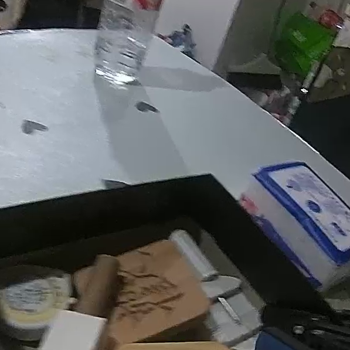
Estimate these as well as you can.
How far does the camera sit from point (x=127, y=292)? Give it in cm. About 27.0 centimeters
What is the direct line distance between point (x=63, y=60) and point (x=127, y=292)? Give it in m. About 0.406 meters
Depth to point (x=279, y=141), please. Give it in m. About 0.587 meters
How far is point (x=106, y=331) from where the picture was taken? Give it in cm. About 23.5 centimeters
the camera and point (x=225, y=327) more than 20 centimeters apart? Yes
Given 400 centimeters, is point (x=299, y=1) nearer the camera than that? Yes
